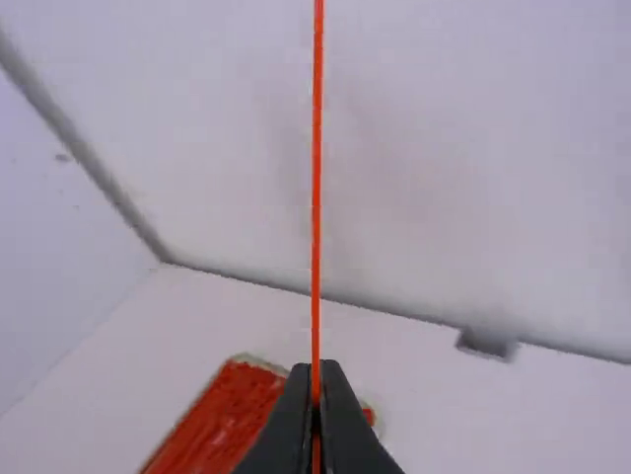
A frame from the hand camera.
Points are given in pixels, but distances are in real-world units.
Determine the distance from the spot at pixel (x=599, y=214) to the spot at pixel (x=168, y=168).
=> 61.0 cm.
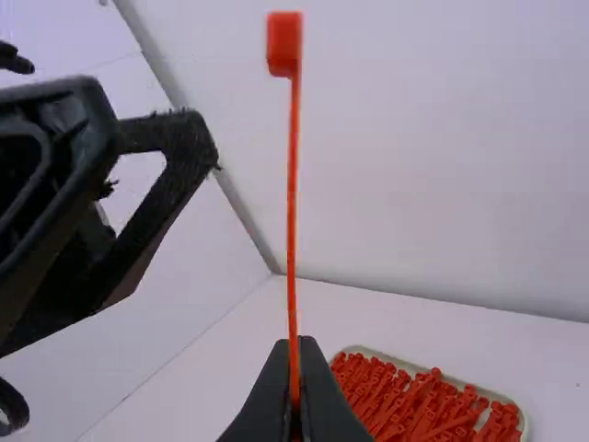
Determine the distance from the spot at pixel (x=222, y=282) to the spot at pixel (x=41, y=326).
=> 77.9 cm.
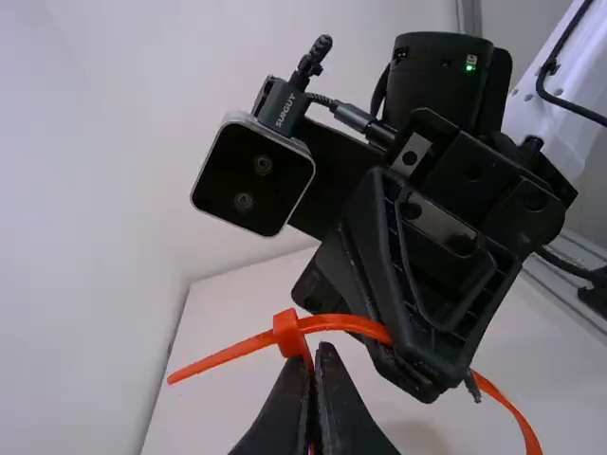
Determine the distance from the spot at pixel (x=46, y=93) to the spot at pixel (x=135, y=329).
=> 43.6 cm.
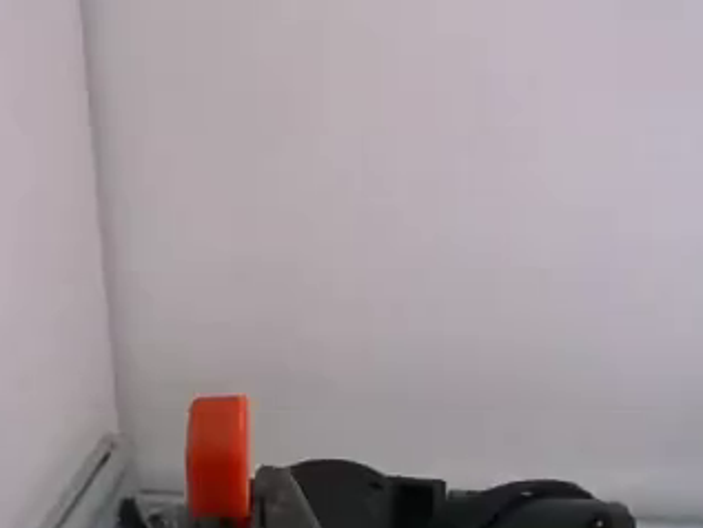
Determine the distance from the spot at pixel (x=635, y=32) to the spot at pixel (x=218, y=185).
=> 45.0 cm.
